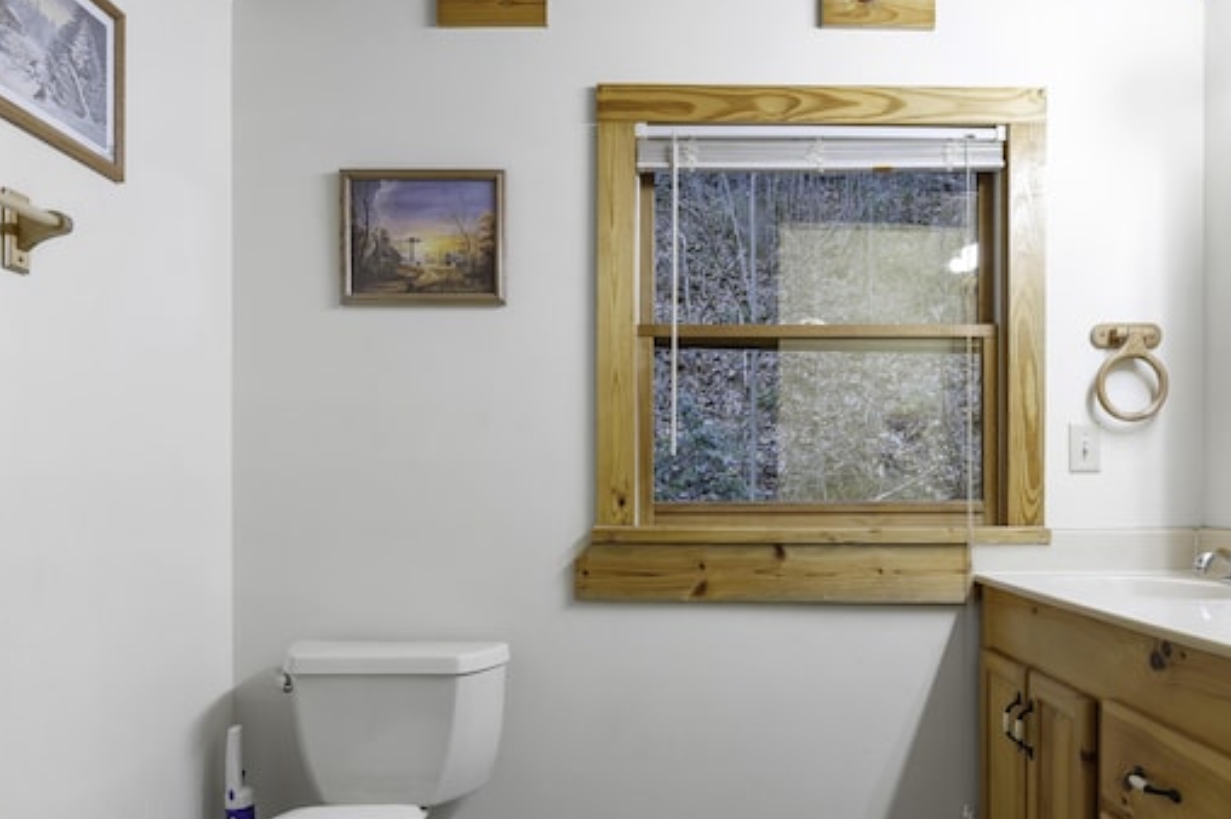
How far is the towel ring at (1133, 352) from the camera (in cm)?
187.6
